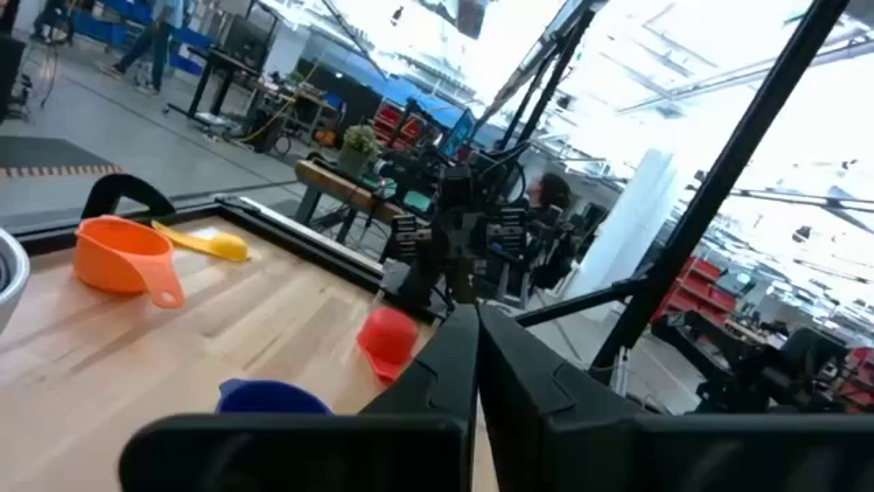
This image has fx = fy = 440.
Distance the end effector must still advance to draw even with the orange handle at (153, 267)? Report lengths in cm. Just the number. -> 28.7
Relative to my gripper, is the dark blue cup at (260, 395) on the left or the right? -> left
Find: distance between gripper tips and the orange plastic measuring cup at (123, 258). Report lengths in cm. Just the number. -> 42.2
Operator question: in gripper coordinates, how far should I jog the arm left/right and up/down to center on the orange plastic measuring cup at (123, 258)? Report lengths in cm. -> left by 30.3, down by 9.0
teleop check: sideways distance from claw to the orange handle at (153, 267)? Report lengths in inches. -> left by 11.1
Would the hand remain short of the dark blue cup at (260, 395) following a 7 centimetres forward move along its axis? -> Yes.
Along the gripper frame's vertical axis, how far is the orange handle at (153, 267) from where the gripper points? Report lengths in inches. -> down by 4.0
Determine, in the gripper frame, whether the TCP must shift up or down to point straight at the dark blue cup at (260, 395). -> down
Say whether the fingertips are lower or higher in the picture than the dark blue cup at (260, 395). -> Higher.
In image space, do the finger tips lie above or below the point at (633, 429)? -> Above.
